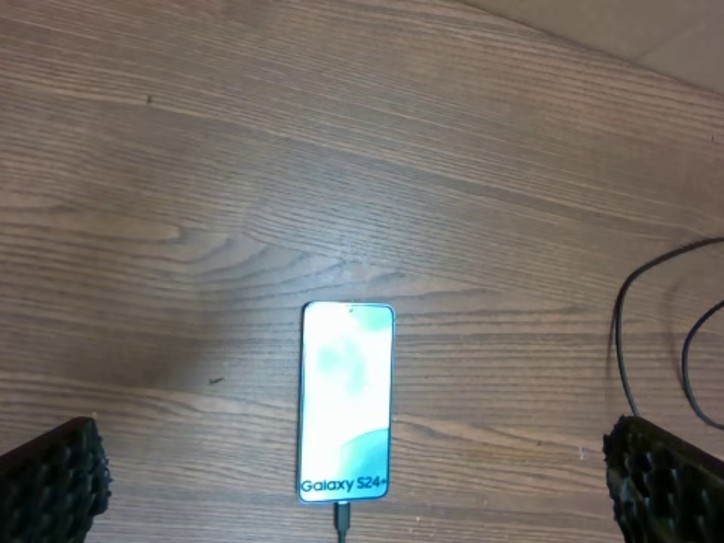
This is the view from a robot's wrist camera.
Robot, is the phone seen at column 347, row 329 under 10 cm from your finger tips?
no

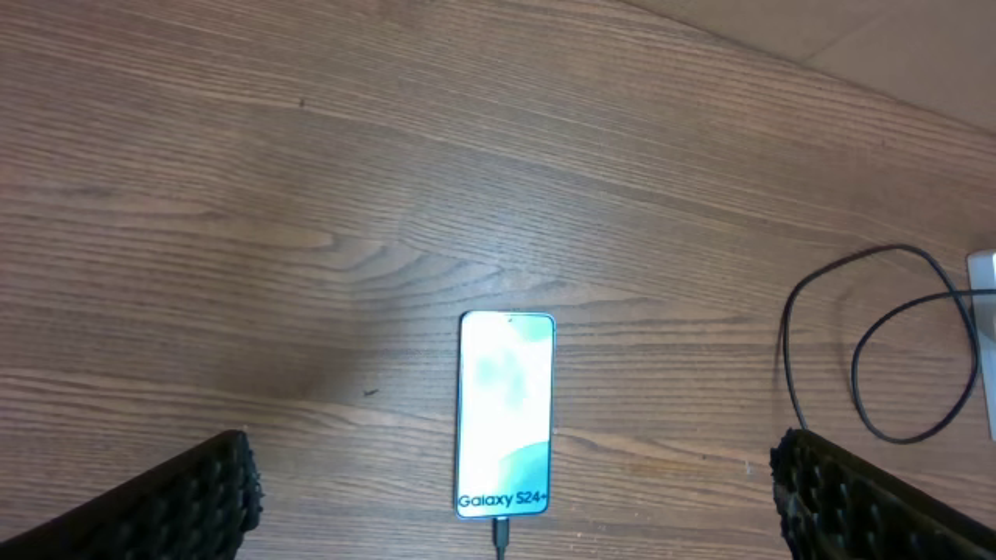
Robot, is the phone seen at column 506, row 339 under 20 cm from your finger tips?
no

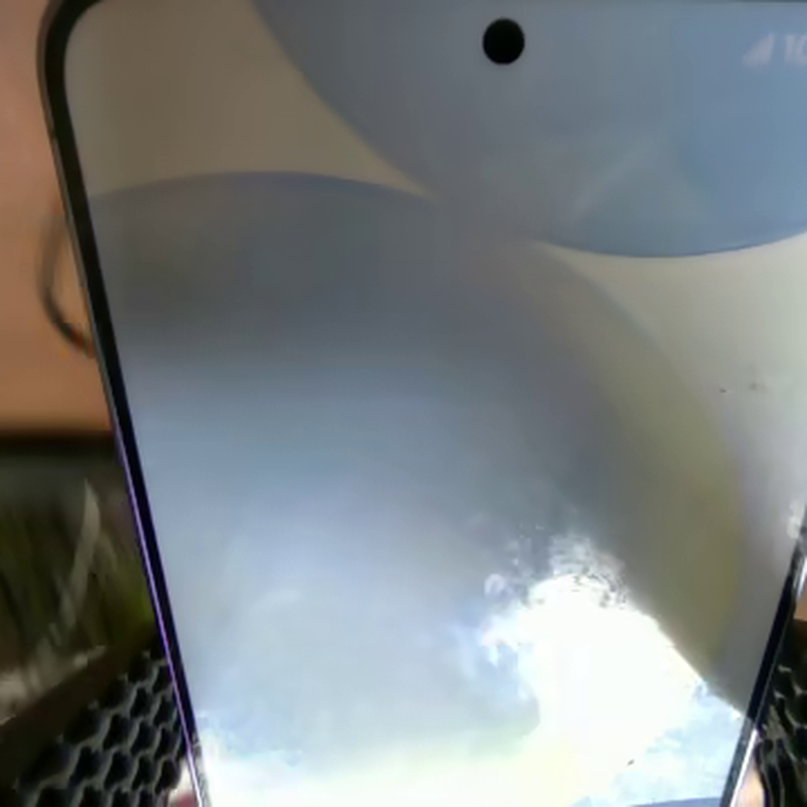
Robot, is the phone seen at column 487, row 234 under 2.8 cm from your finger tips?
no

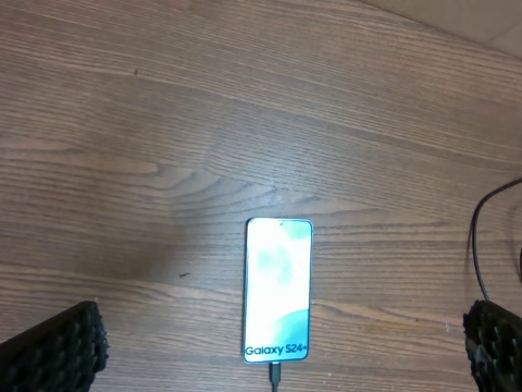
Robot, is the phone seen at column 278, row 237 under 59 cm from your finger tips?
yes

